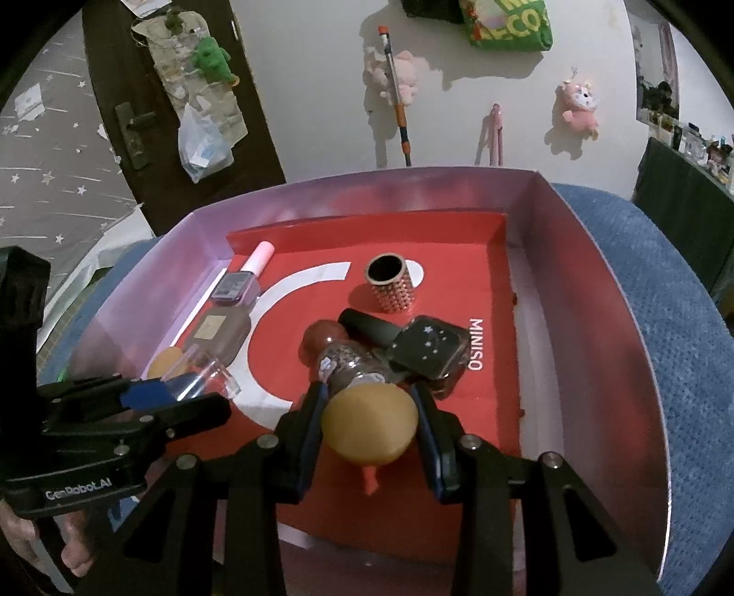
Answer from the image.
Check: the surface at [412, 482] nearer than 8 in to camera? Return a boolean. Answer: true
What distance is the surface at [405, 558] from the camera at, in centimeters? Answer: I'd estimate 8.4 cm.
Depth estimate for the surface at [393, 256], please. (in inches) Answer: 6.6 in or so.
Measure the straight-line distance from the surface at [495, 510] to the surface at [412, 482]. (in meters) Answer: Looks like 0.065 m.
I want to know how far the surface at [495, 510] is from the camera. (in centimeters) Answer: Its depth is about 5.0 cm.
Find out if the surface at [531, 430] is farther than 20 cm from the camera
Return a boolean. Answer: false
